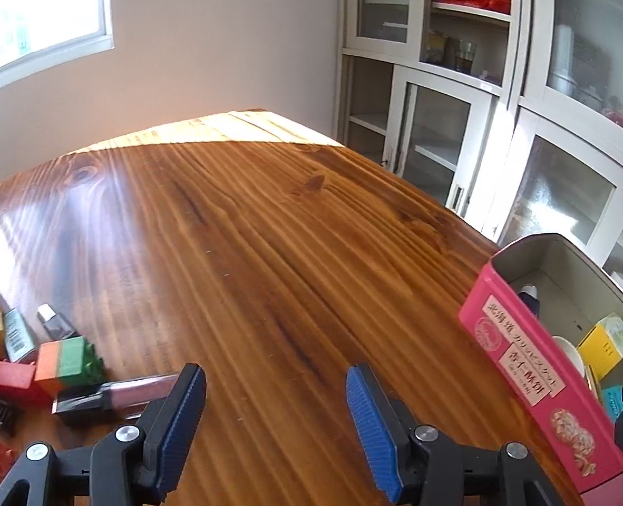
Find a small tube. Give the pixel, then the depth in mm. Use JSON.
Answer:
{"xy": [16, 336], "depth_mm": 165}

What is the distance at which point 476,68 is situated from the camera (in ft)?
3.203

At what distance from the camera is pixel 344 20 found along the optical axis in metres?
1.196

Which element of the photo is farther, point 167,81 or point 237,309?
point 167,81

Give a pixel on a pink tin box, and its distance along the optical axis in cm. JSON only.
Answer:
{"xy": [542, 373], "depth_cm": 17.4}

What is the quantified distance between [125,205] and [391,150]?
1.172m

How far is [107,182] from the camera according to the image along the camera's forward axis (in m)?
0.418

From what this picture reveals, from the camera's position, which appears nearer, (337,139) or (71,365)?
(71,365)

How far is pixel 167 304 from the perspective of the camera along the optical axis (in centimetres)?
24.1

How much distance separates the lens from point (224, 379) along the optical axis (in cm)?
19.5

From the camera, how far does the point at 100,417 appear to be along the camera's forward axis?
15.4cm

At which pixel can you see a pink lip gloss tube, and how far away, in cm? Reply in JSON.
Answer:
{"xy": [120, 392], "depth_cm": 15.6}

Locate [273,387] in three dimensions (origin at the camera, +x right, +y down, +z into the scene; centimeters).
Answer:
(-2.3, 8.6, 19.5)

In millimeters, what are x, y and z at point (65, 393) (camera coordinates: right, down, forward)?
(-154, 86, 146)

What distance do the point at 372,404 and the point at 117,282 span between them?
0.256 m

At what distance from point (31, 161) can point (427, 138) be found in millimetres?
1518

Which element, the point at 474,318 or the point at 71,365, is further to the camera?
the point at 474,318

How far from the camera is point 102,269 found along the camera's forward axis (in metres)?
0.267

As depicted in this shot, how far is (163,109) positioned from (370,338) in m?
1.200

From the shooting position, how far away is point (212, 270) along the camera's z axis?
0.912ft

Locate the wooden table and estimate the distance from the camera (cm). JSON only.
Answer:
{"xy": [252, 262], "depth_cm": 29.0}
